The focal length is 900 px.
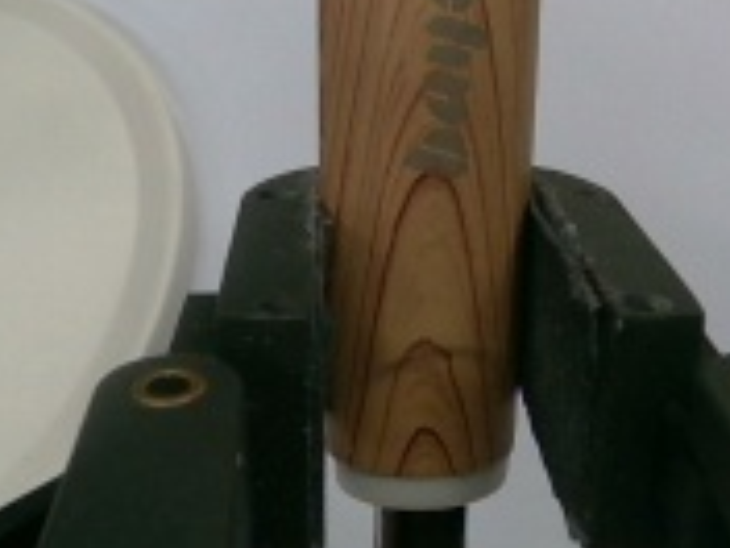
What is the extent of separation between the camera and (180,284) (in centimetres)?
22.9

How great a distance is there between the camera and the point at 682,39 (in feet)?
0.84

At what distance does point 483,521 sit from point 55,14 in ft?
0.62

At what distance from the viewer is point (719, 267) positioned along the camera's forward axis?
8.79 inches

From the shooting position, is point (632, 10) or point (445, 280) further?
point (632, 10)

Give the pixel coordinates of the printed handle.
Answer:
(425, 97)

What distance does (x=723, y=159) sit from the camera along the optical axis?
0.779ft

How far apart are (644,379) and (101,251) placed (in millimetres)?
181

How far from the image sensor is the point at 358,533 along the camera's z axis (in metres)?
0.20

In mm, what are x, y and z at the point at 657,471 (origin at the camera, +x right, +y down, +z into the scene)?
(25, 17, 78)

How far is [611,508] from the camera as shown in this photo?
0.08 m

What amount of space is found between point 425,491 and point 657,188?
16.7 cm

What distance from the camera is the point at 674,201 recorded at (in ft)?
0.77

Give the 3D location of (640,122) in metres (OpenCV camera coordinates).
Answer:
(0.076, -0.042, 0.246)

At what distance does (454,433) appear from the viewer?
0.09m

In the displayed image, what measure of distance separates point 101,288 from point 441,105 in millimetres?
163
